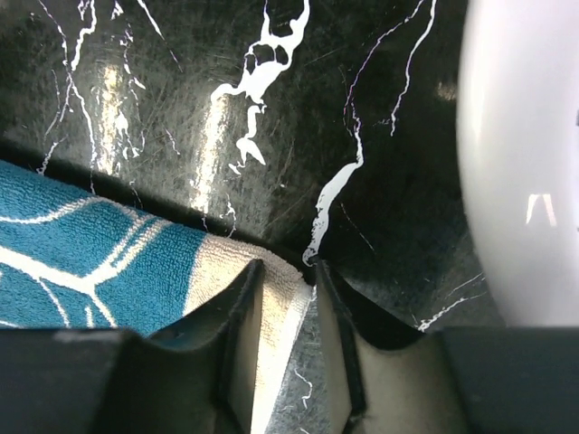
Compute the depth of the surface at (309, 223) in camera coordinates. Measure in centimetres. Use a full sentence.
The photo places the surface at (309, 223) at a depth of 15cm.
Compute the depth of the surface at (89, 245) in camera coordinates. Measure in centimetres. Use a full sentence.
The photo places the surface at (89, 245) at a depth of 16cm.
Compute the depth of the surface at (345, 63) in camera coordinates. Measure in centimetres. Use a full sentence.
The photo places the surface at (345, 63) at a depth of 12cm.
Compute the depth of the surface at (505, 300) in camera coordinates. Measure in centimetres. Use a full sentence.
The photo places the surface at (505, 300) at a depth of 14cm.
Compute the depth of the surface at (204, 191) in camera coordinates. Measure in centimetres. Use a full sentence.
The photo places the surface at (204, 191) at a depth of 15cm.
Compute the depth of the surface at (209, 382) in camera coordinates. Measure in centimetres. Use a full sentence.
The photo places the surface at (209, 382) at a depth of 5cm.
